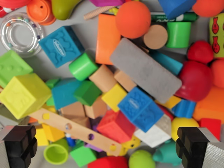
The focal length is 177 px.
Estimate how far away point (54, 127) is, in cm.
38.5
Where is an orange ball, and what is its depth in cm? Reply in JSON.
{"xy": [133, 19], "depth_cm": 27.7}
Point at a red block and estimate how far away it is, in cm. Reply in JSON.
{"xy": [115, 126], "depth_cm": 34.4}
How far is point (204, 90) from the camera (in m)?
0.319
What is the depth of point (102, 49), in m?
0.344
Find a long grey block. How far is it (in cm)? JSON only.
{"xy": [145, 70], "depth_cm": 30.4}
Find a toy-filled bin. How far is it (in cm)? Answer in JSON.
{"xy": [42, 64], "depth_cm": 37.4}
